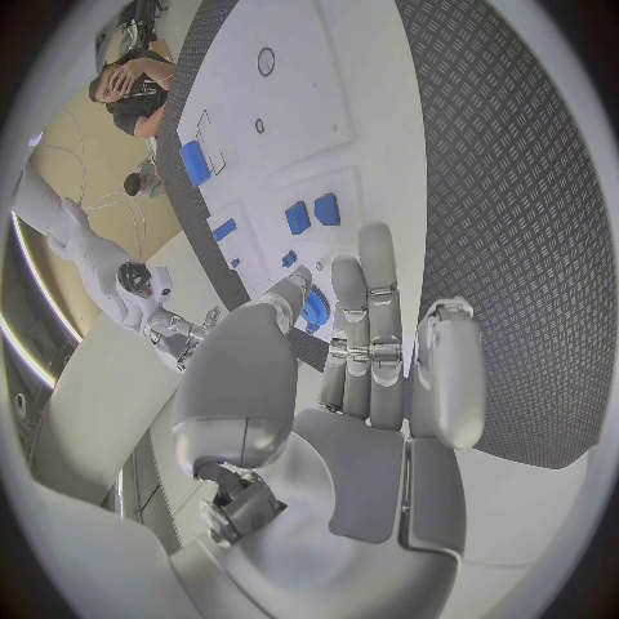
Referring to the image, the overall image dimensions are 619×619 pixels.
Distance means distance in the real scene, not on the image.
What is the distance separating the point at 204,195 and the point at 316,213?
0.28 meters

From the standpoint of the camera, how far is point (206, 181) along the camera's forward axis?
24.5cm

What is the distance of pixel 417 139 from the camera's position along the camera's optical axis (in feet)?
0.26

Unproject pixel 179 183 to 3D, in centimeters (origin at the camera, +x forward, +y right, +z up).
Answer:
(34.0, -34.6, 26.6)

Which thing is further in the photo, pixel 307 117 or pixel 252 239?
pixel 252 239

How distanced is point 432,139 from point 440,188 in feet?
0.09

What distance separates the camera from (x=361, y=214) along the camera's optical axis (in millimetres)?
132

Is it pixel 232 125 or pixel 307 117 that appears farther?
pixel 232 125

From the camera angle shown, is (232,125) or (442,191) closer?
(442,191)

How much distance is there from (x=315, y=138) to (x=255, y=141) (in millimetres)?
75

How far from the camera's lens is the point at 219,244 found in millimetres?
314

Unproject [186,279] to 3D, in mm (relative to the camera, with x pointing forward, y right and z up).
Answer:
(1001, -841, 169)

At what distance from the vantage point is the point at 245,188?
196 mm

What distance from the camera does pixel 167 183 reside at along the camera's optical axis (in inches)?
15.70

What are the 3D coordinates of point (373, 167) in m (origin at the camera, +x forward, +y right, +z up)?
(0.105, 0.043, 0.082)

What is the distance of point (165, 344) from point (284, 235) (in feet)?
0.86

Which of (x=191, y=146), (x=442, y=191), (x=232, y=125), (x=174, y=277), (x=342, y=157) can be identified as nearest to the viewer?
(x=442, y=191)

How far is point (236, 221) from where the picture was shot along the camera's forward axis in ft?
0.78

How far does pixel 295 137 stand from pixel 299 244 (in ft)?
0.30

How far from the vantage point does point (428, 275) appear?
0.13m

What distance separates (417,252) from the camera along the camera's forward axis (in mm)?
120

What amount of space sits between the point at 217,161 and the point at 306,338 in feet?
0.91

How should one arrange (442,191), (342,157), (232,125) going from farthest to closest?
(232,125) > (342,157) > (442,191)
